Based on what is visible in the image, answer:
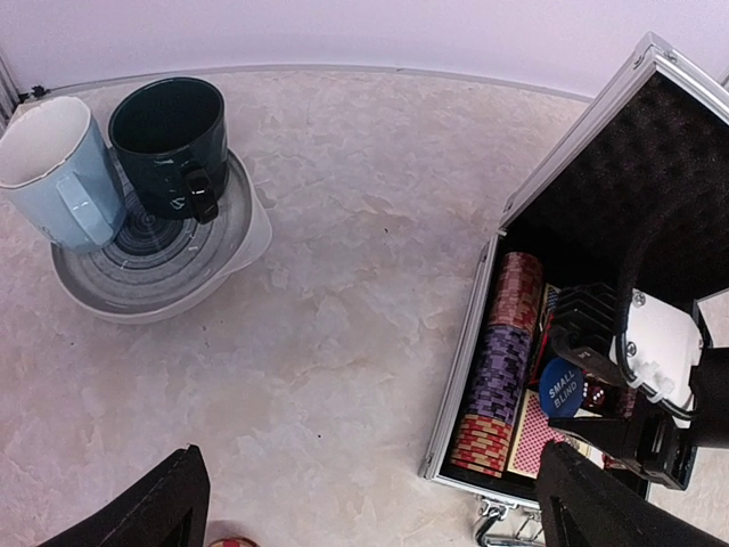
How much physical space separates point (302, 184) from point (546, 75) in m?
0.418

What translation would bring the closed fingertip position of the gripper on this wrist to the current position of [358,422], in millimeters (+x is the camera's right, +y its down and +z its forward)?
(-7, 55, 182)

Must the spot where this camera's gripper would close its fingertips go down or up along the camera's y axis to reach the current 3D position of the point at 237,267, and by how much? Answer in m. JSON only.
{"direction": "up", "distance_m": 0.056}

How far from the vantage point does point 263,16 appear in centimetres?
38.1

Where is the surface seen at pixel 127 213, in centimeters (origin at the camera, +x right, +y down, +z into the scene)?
(-20.5, -5.2, 30.2)

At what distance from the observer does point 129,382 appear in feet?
0.844

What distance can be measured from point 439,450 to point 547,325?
0.127 metres

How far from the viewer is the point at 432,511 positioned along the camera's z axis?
0.254 metres

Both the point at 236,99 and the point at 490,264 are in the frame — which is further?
the point at 236,99

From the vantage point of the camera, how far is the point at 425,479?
0.251m

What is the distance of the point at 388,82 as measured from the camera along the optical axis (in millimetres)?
445

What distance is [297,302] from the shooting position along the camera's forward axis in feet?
1.013

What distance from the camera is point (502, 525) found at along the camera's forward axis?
0.253 meters

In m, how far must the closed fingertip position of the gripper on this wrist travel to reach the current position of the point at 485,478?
0.184

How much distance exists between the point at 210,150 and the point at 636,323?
276mm

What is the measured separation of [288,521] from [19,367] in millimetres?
250

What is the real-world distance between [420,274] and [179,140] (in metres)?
0.238

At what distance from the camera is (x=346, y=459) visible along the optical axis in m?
0.263

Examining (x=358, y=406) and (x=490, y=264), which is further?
(x=490, y=264)

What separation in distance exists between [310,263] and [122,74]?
372mm

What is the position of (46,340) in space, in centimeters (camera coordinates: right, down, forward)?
(-26.2, 5.4, 25.5)

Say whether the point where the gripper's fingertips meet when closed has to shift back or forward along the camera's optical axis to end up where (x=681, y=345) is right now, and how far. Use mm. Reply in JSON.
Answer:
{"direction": "forward", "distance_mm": 56}

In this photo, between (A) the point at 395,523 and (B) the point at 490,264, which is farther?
(B) the point at 490,264

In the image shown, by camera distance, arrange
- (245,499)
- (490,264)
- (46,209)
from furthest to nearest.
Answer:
(490,264), (245,499), (46,209)

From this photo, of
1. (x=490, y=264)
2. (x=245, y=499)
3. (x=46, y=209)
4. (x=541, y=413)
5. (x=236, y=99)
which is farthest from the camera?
(x=236, y=99)

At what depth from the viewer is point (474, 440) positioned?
0.795ft

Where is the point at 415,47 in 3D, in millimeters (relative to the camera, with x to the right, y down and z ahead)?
(63, -288, 454)
